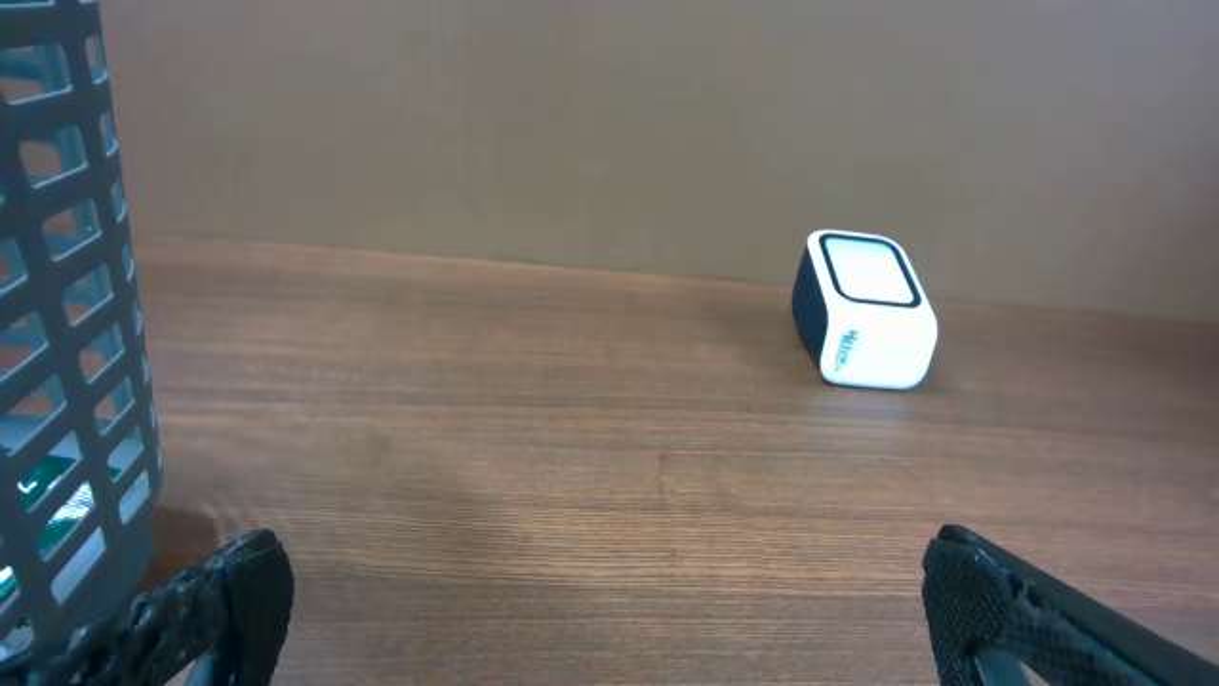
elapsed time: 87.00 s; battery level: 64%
I'd like to know the width of the thing at (867,311). In cm, please. Just the number.
Answer:
10.9
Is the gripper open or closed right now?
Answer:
The gripper is open, with its two fingers spread wide apart.
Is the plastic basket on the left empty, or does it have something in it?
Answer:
It has something in it.
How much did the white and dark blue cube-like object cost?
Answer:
I can't tell its price from the photo.
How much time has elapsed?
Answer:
87.00 s
Checking: how far is the thing at (867,311) from my camera right now, in cm? Just the number.
Answer:
46.8
